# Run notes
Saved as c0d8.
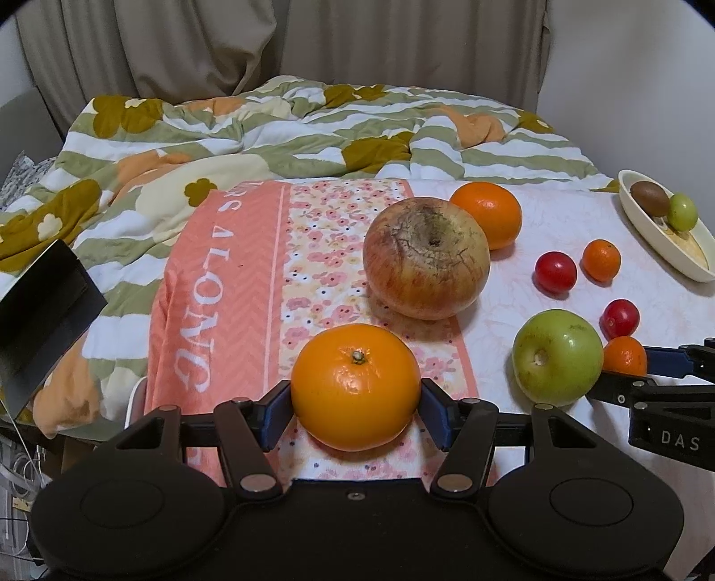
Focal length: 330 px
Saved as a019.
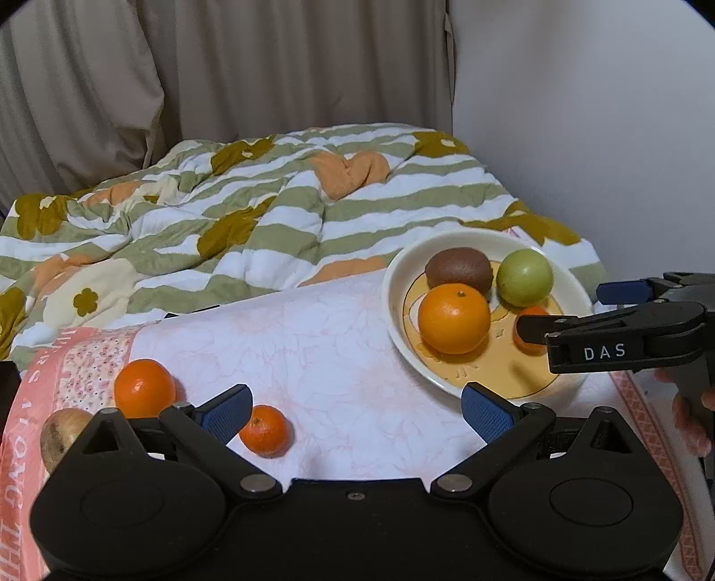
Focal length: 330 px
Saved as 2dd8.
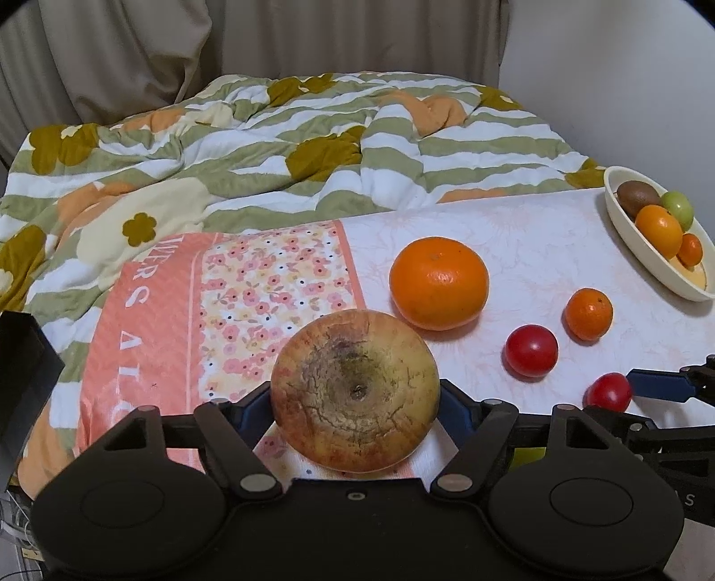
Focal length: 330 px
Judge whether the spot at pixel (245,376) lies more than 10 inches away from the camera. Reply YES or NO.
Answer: NO
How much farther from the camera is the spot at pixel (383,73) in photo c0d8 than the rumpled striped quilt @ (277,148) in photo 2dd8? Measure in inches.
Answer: 19.1 inches
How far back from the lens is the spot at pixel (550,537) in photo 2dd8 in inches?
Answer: 1.6 inches
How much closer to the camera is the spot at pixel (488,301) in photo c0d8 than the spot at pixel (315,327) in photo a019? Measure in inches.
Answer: 3.3 inches
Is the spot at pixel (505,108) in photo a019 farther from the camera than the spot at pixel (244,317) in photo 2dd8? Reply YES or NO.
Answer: YES
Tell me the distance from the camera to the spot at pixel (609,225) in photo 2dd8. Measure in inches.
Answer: 10.4 inches
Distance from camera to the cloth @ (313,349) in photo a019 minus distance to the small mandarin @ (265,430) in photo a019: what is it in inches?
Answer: 2.8 inches
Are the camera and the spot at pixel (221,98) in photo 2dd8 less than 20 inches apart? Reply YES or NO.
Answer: NO
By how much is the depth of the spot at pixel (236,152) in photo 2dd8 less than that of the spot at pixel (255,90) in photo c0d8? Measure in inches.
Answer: 13.5 inches
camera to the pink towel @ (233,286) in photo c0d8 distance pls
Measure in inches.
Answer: 8.3 inches
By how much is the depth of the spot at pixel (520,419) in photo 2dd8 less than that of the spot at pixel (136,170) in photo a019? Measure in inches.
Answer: 37.3 inches
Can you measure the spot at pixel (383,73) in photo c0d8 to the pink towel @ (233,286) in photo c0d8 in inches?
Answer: 52.0 inches
